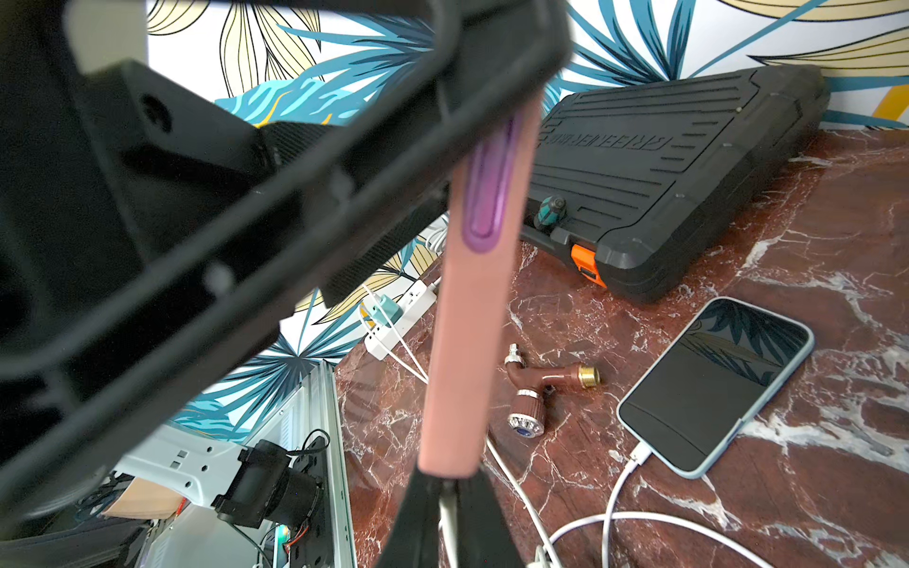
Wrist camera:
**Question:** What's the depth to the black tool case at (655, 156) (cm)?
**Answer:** 37.0 cm.

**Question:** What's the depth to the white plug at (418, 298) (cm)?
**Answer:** 60.5 cm.

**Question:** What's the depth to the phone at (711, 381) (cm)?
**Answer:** 27.4 cm.

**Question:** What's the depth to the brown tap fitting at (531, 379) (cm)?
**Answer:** 36.3 cm.

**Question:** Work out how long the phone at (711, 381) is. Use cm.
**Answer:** 15.2 cm.

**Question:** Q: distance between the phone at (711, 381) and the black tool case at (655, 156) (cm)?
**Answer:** 23.5 cm.

